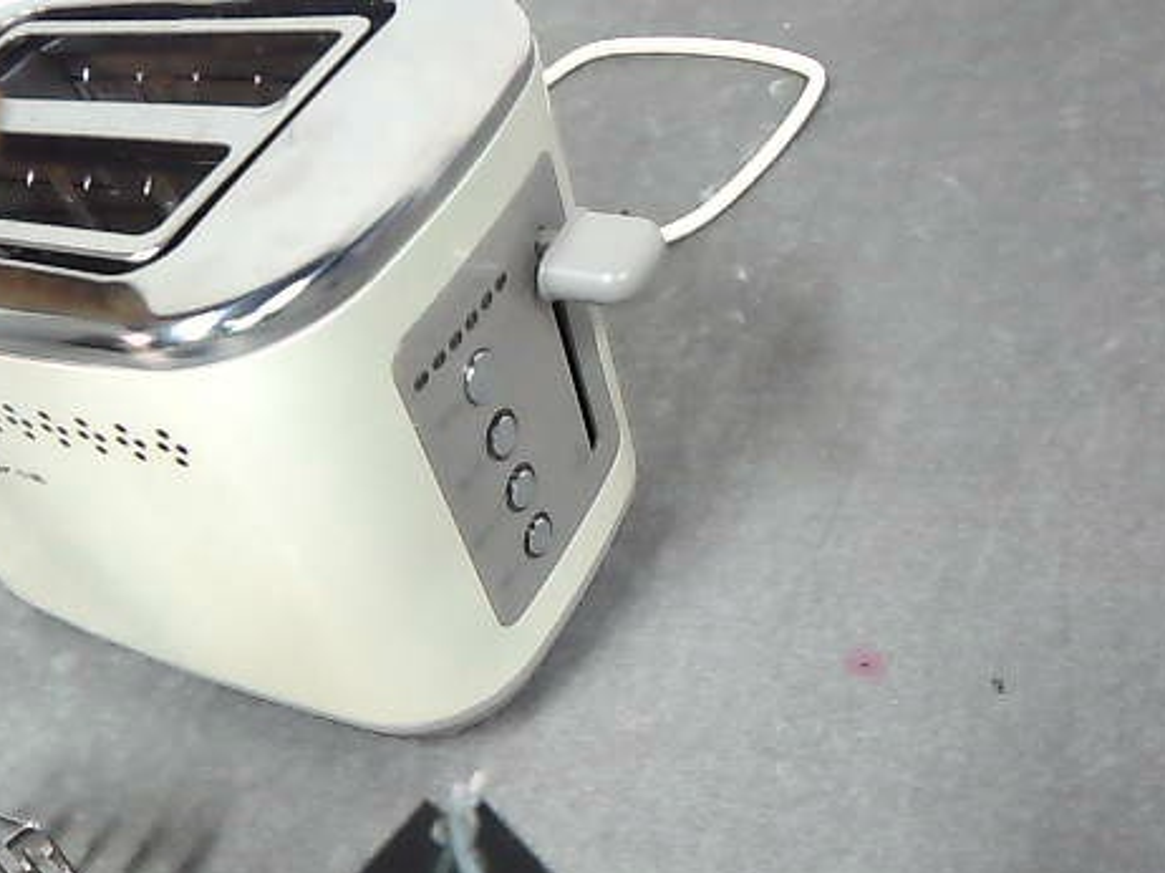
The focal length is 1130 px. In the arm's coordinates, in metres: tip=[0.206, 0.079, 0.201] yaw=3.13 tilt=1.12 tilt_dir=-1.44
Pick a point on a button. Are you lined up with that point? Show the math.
Button: pixel (480, 377)
Where the gripper would land if it went straight down: below the image
Error right in the image ≈ -0.016 m
Error up in the image ≈ 0.165 m
Image right, in the arm's axes = (cos(yaw), sin(yaw)) = (cos(3.13), sin(3.13)) = (-1.000, 0.012)
Image up, in the arm's axes = (-sin(yaw), cos(yaw)) = (-0.012, -1.000)
Move = error right · image right + error up · image up = -0.016 · (-1.000, 0.012) + 0.165 · (-0.012, -1.000) = (0.014, -0.165) m
Goal = tip + move = (0.206, 0.079) + (0.014, -0.165) = (0.220, -0.086) m
Distance to move = √(0.014² + (-0.165)²) = 0.166 m
Lined up (within 0.02 m)? 0.166 ≥ 0.02, so no
